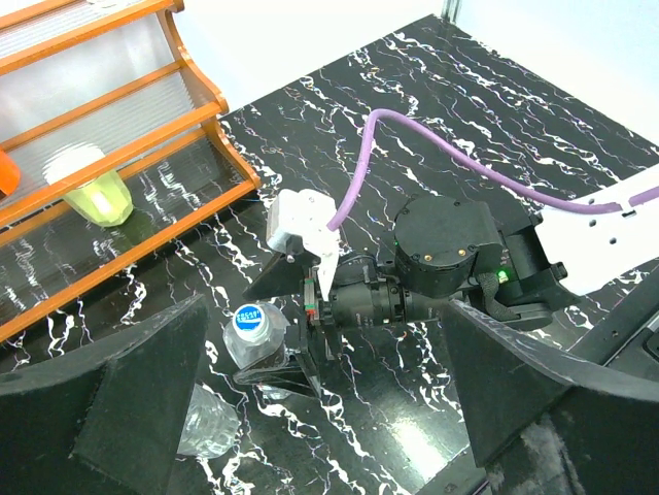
> Relative to the bottle at <211, 425>, is the camera's pointing error a leftward one?
no
> Suppose a robot must pull the bottle at <211, 425>, not push it, so it ends up further off-centre in the image. Which side of the bottle at <211, 425> should the gripper hold, right or left?
left
